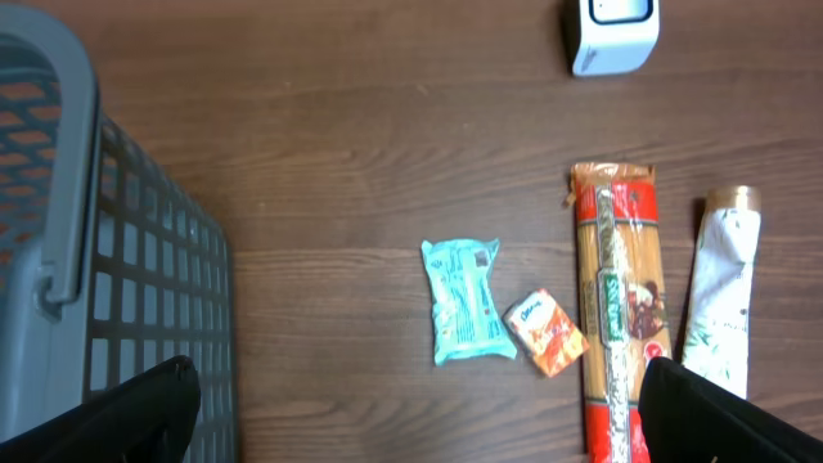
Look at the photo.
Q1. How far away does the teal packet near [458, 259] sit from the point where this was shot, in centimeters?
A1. 44.2 cm.

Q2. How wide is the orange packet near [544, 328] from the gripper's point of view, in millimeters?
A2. 52 mm.

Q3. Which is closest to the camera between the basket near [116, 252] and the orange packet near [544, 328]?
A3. The basket.

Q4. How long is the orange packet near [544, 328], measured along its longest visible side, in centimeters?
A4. 7.3 cm.

